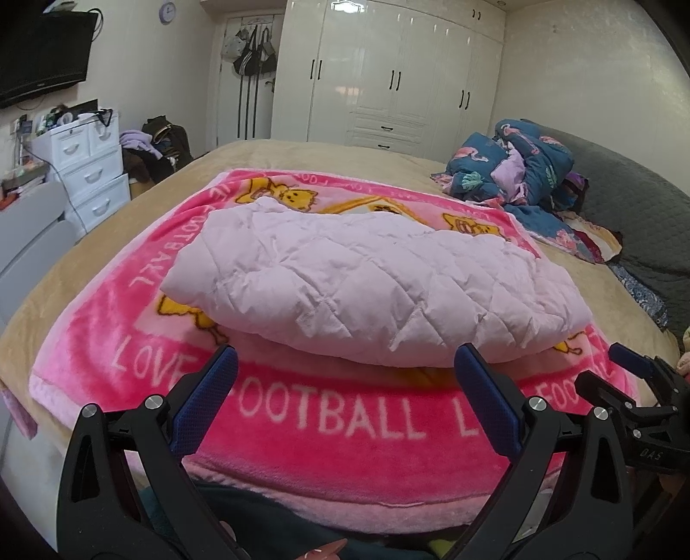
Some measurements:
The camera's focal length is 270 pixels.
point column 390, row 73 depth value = 2.110 meters
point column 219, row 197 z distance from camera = 0.625 meters
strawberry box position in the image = strawberry box not found
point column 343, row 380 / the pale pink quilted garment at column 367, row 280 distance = 0.116 meters
